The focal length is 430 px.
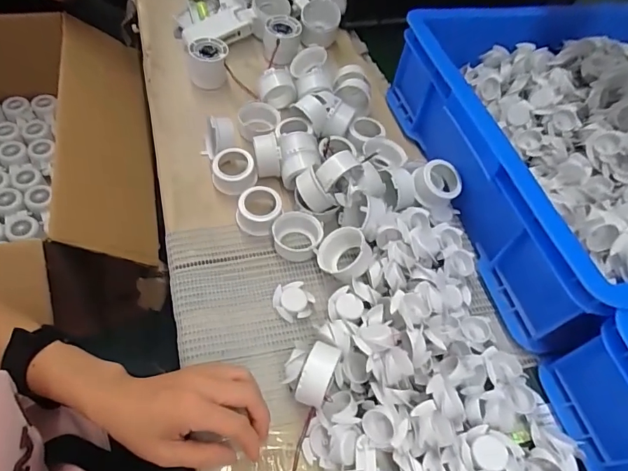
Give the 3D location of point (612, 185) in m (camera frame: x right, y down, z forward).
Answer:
(0.342, -0.057, 0.541)

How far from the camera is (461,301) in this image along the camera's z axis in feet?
1.468

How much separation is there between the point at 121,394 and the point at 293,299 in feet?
0.594

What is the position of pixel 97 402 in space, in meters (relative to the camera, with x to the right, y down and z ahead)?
(-0.166, 0.129, 0.311)

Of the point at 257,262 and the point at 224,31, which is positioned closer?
the point at 257,262

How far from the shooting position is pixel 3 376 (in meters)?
0.234

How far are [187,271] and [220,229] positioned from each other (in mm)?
63

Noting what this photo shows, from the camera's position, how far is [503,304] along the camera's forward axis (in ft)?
1.514

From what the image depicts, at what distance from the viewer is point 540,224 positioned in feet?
1.325

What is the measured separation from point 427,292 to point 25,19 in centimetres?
89.1

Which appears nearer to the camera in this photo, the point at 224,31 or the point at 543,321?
the point at 543,321

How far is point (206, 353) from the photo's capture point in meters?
0.394

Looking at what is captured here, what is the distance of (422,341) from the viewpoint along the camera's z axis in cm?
38.6

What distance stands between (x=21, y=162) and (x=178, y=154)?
1.660 feet

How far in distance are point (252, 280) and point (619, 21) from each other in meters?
0.650

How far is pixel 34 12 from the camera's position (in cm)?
78.9

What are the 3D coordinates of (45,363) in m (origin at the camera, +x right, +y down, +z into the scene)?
(-0.218, 0.104, 0.326)

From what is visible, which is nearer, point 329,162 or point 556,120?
point 329,162

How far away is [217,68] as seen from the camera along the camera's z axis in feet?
1.951

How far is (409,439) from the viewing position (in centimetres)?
35.8

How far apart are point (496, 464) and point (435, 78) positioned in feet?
1.306

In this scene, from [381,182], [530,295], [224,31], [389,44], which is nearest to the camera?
[530,295]

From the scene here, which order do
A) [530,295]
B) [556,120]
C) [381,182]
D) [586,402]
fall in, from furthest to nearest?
[556,120], [381,182], [530,295], [586,402]
